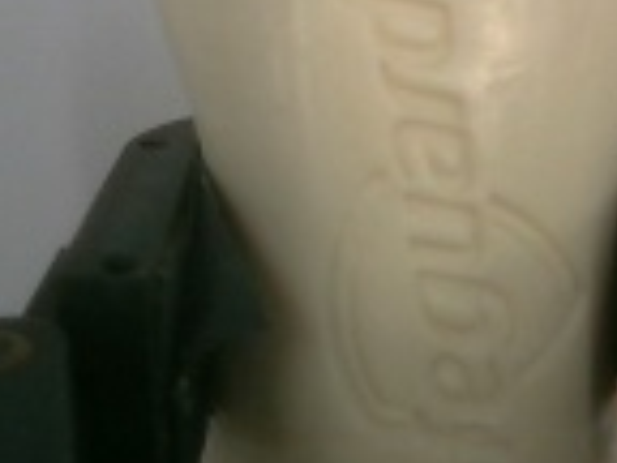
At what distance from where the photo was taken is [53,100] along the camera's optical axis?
0.501 ft

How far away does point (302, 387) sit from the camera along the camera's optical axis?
0.08 meters

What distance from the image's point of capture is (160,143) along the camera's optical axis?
0.09 meters

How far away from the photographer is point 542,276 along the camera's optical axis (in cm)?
7.7

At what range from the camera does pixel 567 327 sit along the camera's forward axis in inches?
3.10

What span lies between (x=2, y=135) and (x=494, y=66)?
10.4 cm

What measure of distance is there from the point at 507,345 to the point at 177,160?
3.4 cm

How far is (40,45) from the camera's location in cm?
15.2

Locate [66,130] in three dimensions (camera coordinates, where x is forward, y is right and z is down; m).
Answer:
(0.154, -0.040, -0.017)

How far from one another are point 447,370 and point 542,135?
20mm

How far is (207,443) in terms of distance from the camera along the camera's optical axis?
0.09 m

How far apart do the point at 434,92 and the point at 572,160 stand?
14 mm

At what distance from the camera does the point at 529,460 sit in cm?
7.9

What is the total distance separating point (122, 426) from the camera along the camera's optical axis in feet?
0.23

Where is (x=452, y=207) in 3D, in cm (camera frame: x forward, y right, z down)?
(7.4, 1.1, -0.2)

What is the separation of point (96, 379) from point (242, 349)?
15 mm

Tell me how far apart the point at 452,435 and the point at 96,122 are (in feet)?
0.32

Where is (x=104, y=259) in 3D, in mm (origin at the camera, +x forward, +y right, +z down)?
(71, -15, 2)
